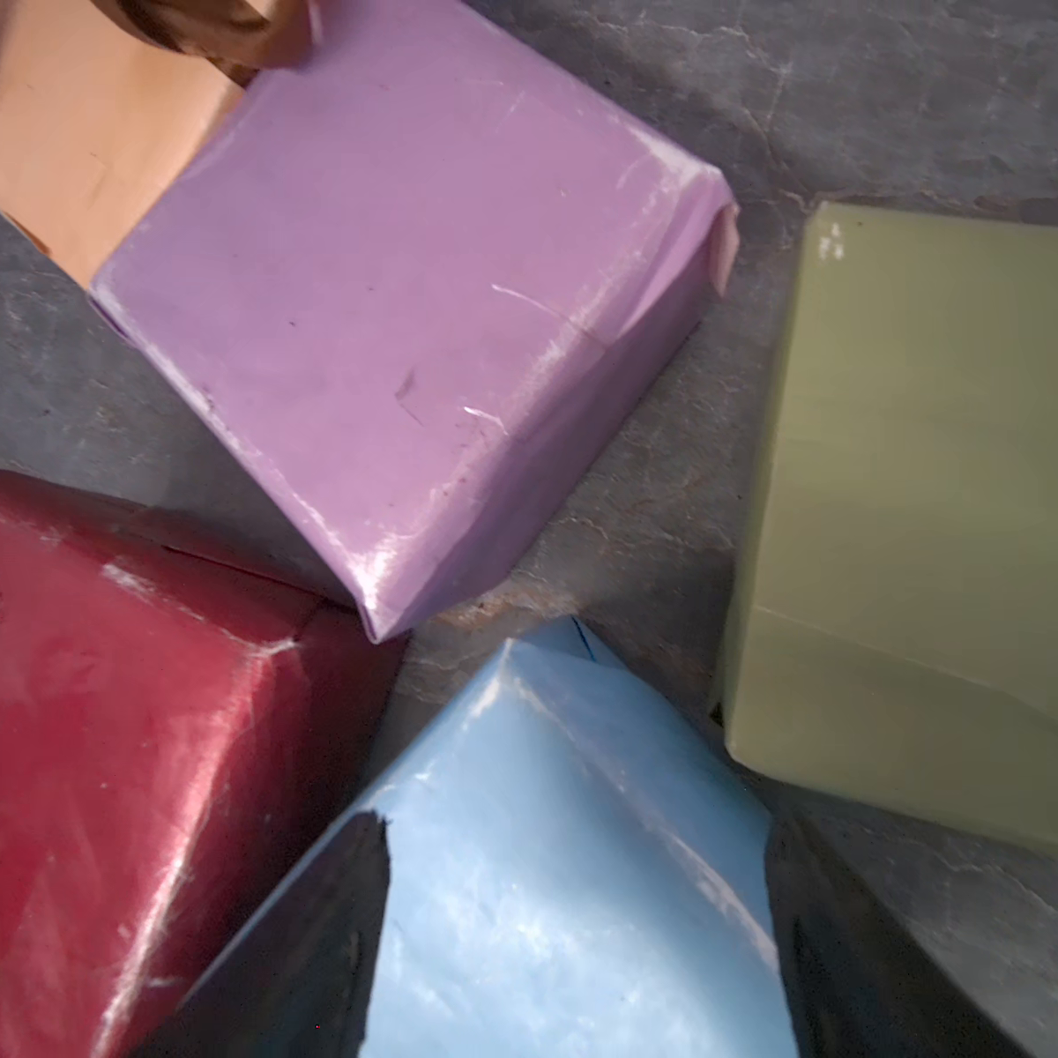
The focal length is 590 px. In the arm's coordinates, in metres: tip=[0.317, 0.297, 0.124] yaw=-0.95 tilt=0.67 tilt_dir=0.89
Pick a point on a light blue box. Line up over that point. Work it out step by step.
Light blue box: at (546, 962)
Going straight down, the gripper lands at: (606, 796)
Error right in the picture ≈ -0.013 m
Error up in the picture ≈ -0.030 m
Picture right, in the arm's axes = (cos(yaw), sin(yaw)) = (cos(-0.95), sin(-0.95)) = (0.582, -0.813)
Picture up, in the arm's axes = (-sin(yaw), cos(yaw)) = (0.813, 0.582)
Move = error right × picture right + error up × picture up = -0.013 × (0.582, -0.813) + (-0.030) × (0.813, 0.582) = (-0.032, -0.007) m
New position = tip + move = (0.317, 0.297) + (-0.032, -0.007) = (0.285, 0.290) m
Distance to move = √((-0.032)² + (-0.007)²) = 0.033 m
Lined up before moving (within 0.02 m)? 0.033 ≥ 0.02, so no
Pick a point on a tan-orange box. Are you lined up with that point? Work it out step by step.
Tan-orange box: at (87, 137)
Going straight down, the gripper lands at: (606, 796)
Error right in the picture ≈ -0.179 m
Error up in the picture ≈ 0.185 m
Picture right, in the arm's axes = (cos(yaw), sin(yaw)) = (cos(-0.95), sin(-0.95)) = (0.582, -0.813)
Picture up, in the arm's axes = (-sin(yaw), cos(yaw)) = (0.813, 0.582)
Move = error right × picture right + error up × picture up = -0.179 × (0.582, -0.813) + 0.185 × (0.813, 0.582) = (0.046, 0.253) m
New position = tip + move = (0.317, 0.297) + (0.046, 0.253) = (0.363, 0.550) m
Distance to move = √(0.046² + 0.253²) = 0.257 m
Lined up (within 0.02 m)? 0.257 ≥ 0.02, so no
